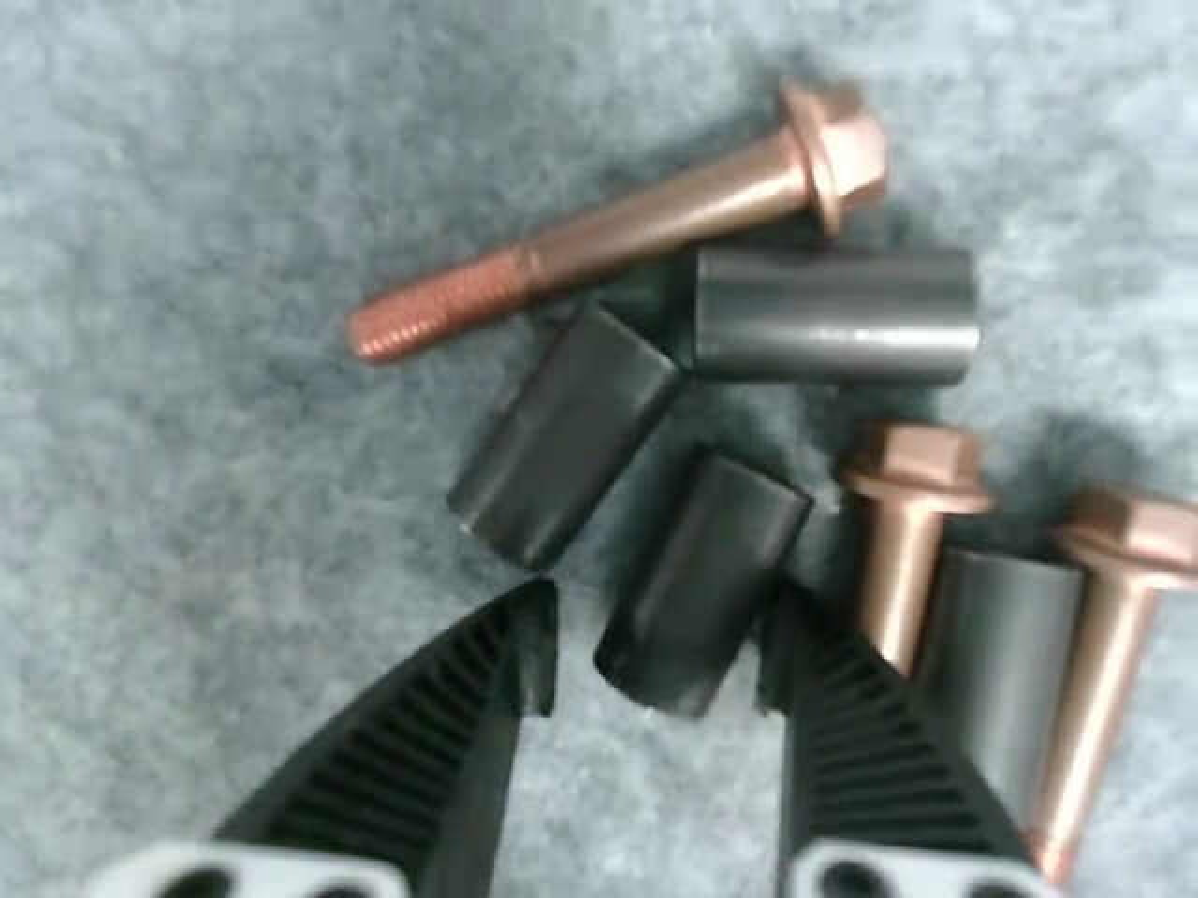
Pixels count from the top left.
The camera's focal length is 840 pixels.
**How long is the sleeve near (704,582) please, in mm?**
approximately 33 millimetres

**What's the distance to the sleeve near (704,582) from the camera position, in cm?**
approximately 10.5 centimetres

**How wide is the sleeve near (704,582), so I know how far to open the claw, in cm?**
approximately 1.5 centimetres

